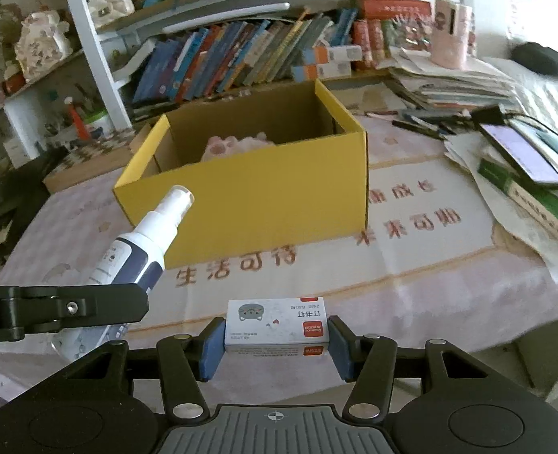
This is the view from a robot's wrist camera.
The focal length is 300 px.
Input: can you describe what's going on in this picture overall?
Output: a black gripper is reaching over a cluttered table covered with a pale patterned cloth, holding a small white box with a bear face on it. behind it there's an open yellow box and a white and dark blue bottle lying at an angle. further back are a row of books, stacks of paper and other bits and pieces.
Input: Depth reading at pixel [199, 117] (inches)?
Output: About 16.0 inches
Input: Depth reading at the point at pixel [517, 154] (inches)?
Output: About 11.6 inches
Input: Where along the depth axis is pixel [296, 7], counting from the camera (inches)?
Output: About 23.9 inches
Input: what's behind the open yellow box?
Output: a row of books
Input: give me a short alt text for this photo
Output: a black robot gripper holds a small white box above a messy table with books and papers.
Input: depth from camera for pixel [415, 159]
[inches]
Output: About 15.8 inches
